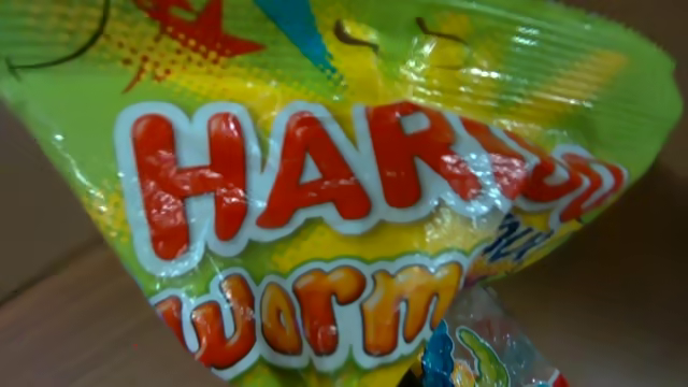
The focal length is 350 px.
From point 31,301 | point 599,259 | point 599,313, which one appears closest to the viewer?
point 31,301

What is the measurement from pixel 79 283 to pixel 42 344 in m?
0.06

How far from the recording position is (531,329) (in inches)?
13.65

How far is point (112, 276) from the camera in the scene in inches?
13.15

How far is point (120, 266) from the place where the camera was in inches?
13.34

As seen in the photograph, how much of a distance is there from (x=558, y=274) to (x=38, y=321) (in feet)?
1.69

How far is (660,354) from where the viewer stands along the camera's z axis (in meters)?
0.35

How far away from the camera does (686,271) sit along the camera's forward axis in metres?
0.39

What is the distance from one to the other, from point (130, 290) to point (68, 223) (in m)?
0.08

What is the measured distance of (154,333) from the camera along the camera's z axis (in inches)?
12.46

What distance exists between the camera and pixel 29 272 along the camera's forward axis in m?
0.32

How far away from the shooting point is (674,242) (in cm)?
40.2

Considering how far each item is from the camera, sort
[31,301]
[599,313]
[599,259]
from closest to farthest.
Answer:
1. [31,301]
2. [599,313]
3. [599,259]

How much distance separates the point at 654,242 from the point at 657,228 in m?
0.02

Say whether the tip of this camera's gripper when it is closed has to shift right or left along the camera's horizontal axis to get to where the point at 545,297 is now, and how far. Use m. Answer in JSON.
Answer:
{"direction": "right", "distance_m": 0.214}

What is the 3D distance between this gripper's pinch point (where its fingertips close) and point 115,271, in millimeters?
328

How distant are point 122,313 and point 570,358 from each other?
430mm

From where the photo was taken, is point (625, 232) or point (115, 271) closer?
point (115, 271)

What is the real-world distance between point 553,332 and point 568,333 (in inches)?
0.61

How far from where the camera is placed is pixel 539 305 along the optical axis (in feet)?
1.17

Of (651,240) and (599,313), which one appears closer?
(599,313)

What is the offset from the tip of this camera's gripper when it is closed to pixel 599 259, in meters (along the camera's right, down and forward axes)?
(0.289, 0.041, 0.292)

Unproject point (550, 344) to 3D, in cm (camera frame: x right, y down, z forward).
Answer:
(20.7, 15.0, 34.1)

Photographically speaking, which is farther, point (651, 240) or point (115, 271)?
point (651, 240)

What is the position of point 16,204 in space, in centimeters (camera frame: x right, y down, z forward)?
(-27.2, 1.1, 29.0)

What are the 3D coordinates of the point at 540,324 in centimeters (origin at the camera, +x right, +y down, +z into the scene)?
(20.1, 13.3, 34.9)
